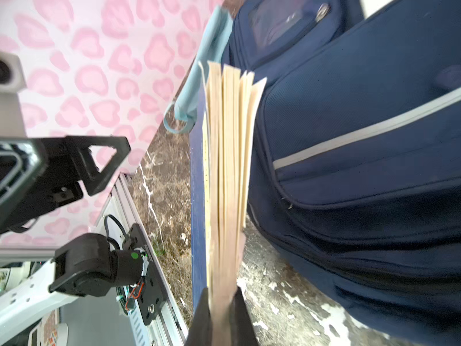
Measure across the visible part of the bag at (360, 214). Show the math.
Actual size ≈ 24.4 cm
Opposite edges: (360, 22), (360, 321)
Size in the image = 321 - 22 = 299 px
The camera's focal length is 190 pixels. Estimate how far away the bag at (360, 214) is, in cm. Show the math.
Depth = focal length * actual size / size in the image = 190 * 24.4 / 299 = 15.5 cm
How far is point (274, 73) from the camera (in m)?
0.26
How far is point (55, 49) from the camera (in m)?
0.43
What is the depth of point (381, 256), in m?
0.14
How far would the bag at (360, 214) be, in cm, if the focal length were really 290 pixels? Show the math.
Depth = focal length * actual size / size in the image = 290 * 24.4 / 299 = 23.7 cm
